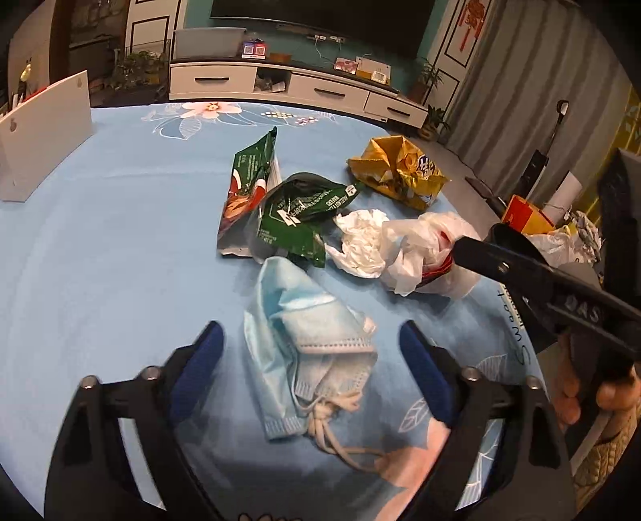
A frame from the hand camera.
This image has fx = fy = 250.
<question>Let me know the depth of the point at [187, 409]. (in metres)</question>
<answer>0.067 meters</answer>
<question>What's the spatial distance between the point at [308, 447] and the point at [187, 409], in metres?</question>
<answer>0.071 meters</answer>
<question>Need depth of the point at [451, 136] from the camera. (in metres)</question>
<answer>2.094 meters</answer>
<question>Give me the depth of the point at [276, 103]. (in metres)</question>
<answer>1.519 meters</answer>
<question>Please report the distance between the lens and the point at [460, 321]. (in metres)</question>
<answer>0.178 meters</answer>
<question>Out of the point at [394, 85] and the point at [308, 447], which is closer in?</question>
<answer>the point at [308, 447]</answer>
